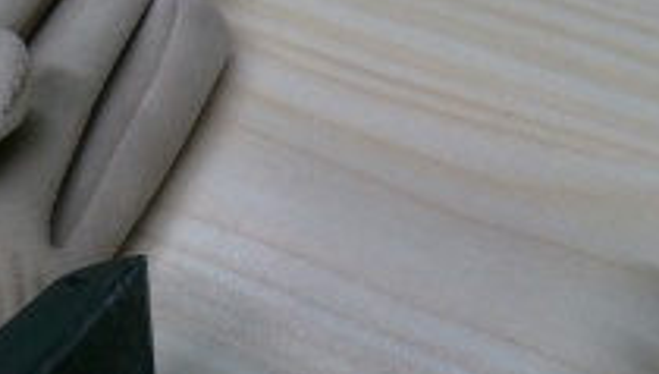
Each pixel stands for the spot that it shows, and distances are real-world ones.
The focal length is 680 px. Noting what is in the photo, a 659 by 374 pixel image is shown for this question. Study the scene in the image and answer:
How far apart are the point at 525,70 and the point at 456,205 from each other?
35 mm

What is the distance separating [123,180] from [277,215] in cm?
2.8

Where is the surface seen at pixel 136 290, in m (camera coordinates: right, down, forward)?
(-0.023, 0.012, 0.081)

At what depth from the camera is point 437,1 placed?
0.15 metres

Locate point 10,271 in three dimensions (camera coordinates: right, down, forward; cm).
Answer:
(-4.3, 1.2, 9.3)

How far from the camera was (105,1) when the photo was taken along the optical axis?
11.9cm

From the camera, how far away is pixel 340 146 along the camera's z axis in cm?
12.8

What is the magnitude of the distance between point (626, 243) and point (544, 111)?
0.100 ft

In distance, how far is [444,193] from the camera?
0.12 metres

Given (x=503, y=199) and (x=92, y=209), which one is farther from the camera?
(x=503, y=199)

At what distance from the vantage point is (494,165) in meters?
0.12

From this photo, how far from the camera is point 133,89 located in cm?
10.9

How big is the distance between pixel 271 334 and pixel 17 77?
52 mm

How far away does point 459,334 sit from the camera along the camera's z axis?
107 mm

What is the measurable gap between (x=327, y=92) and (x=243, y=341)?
0.05m

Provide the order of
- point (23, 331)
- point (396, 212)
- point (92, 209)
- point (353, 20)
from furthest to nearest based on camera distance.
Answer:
point (353, 20), point (396, 212), point (92, 209), point (23, 331)

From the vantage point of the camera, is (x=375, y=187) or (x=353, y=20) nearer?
(x=375, y=187)

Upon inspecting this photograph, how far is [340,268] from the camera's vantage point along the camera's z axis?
11.4 centimetres

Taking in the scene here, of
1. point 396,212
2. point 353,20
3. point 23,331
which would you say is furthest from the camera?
point 353,20

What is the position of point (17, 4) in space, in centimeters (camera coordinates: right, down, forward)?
(-5.1, -3.0, 11.6)

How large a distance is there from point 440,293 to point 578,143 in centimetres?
4.1

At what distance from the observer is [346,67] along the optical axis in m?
0.14

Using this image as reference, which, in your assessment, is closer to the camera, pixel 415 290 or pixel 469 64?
pixel 415 290
